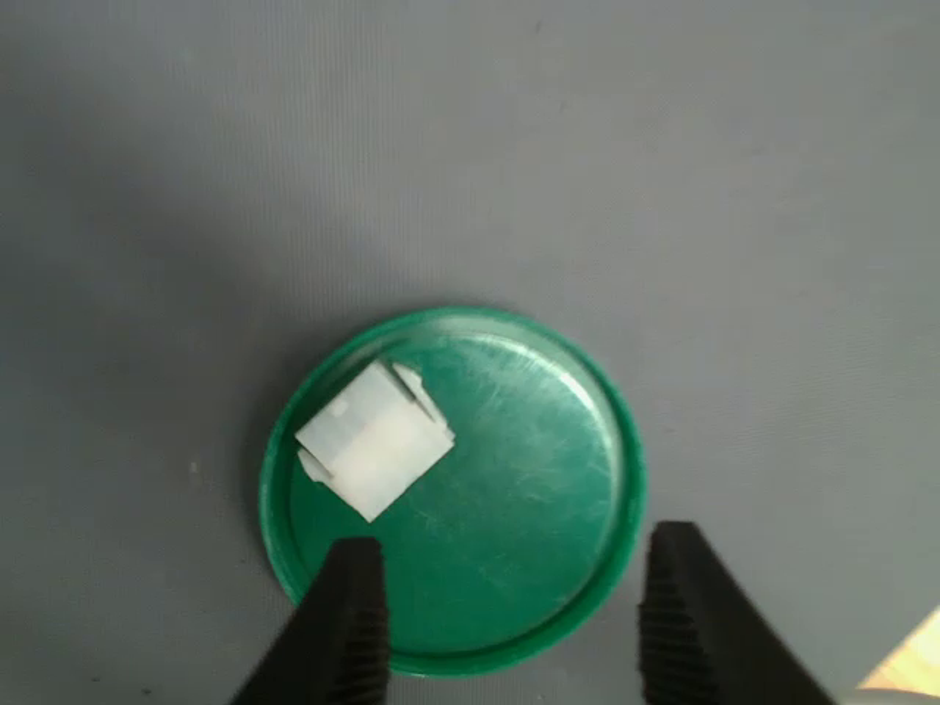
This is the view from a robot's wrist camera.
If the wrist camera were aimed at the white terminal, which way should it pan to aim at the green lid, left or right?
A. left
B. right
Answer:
B
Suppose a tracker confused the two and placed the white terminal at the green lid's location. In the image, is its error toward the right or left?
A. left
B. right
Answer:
B
